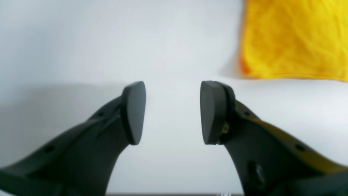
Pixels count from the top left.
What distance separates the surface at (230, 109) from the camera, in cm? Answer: 8 cm
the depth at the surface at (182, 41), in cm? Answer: 16 cm
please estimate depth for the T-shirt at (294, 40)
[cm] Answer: 17 cm
